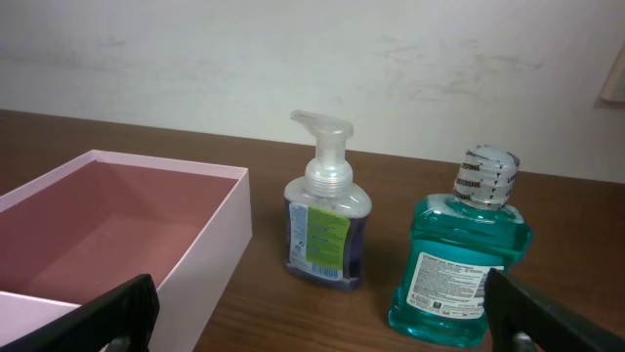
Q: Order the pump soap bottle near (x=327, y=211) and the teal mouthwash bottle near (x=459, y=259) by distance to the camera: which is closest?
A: the teal mouthwash bottle
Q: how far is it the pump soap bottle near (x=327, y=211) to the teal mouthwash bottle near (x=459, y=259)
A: 107 millimetres
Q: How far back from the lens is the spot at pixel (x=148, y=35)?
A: 613 millimetres
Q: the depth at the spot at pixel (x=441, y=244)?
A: 216 millimetres
